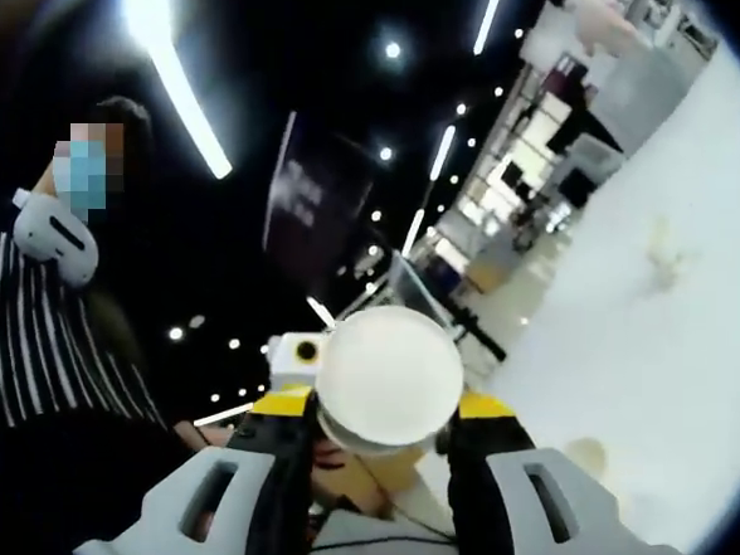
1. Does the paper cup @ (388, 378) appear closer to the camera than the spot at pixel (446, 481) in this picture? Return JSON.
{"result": true}
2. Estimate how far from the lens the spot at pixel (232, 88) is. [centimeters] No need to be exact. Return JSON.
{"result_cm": 161}
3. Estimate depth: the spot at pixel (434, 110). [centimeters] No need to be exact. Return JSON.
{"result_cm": 353}
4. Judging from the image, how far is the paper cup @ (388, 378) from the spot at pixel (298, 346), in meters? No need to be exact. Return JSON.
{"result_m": 0.21}
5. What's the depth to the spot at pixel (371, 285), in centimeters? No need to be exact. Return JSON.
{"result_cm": 662}
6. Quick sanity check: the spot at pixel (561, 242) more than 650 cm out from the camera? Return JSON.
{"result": false}
